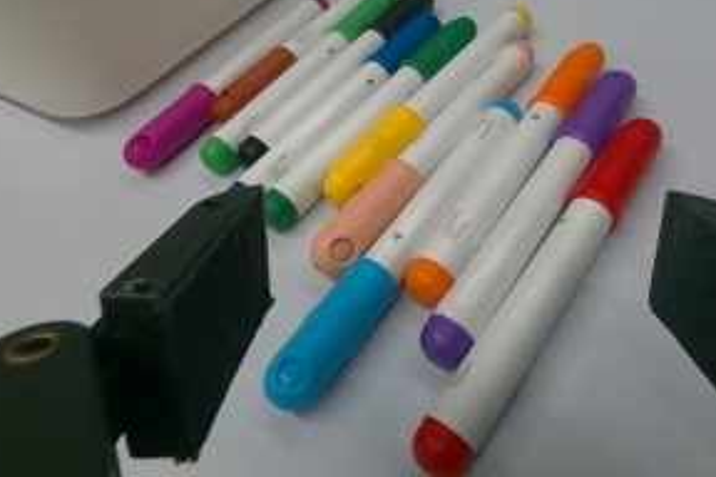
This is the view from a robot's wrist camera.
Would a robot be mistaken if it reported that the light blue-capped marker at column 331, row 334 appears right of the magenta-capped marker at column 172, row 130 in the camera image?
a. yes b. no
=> b
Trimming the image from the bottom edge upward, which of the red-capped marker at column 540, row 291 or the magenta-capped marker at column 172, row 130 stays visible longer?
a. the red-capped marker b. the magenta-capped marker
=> b
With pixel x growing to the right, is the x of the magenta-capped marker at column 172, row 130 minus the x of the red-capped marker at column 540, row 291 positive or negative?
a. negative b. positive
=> a
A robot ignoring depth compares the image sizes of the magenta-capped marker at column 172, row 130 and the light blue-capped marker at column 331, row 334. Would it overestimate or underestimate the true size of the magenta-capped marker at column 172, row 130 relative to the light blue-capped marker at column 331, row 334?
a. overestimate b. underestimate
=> b
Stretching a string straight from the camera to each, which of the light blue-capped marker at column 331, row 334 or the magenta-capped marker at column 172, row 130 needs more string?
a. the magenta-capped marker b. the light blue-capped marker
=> a
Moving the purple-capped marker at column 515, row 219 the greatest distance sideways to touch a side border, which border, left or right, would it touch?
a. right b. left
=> b
